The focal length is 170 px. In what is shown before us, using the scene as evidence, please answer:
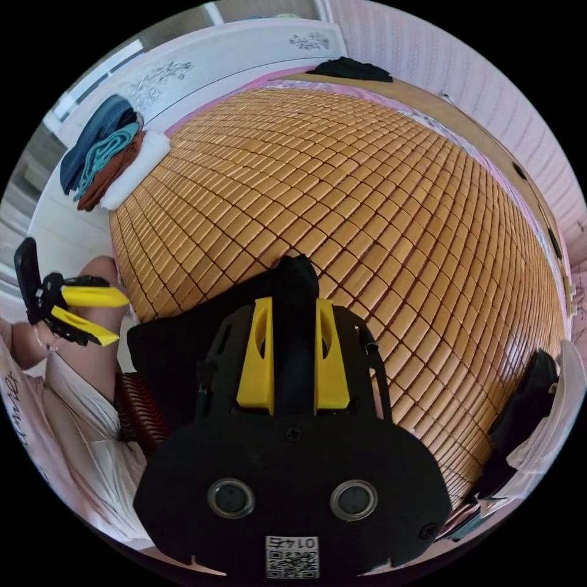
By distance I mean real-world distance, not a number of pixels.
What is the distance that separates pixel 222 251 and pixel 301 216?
12.0 cm

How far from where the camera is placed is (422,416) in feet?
0.491

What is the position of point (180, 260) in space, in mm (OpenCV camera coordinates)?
(-177, -59, 229)

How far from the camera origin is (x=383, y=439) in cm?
3.9

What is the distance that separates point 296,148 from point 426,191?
25.2 centimetres

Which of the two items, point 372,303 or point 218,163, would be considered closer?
point 372,303

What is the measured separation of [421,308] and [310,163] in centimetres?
28.3

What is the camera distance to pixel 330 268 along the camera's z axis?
20.1 centimetres

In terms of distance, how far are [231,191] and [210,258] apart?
12.5 centimetres

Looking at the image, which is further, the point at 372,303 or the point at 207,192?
the point at 207,192

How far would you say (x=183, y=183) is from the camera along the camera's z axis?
0.894ft

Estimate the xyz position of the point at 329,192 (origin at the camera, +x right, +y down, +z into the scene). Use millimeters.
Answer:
(53, -157, 224)

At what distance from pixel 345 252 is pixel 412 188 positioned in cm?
19.0

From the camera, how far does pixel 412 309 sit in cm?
18.2

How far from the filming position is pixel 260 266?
8.28 inches

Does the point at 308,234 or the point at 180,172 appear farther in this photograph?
the point at 180,172

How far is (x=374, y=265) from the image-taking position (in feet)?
0.646

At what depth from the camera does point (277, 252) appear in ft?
0.695

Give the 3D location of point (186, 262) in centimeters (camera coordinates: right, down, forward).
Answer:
(-16.2, -5.6, 22.7)

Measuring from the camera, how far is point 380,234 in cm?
20.5

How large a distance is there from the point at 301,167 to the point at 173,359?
35.7cm
